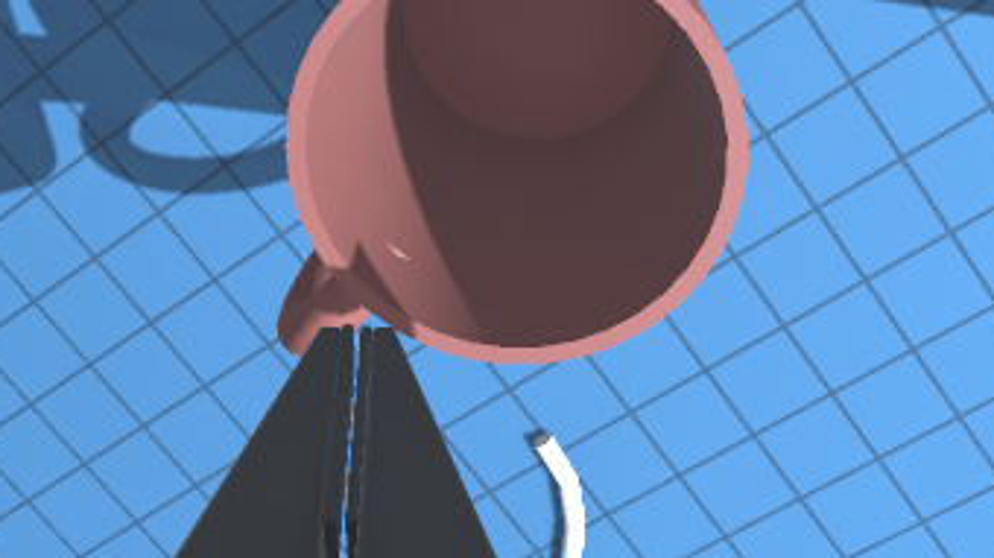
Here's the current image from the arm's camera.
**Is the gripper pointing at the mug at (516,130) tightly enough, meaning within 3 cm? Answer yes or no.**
no

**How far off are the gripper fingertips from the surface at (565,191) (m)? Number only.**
0.101

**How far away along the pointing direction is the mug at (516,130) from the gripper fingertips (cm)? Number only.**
12.3

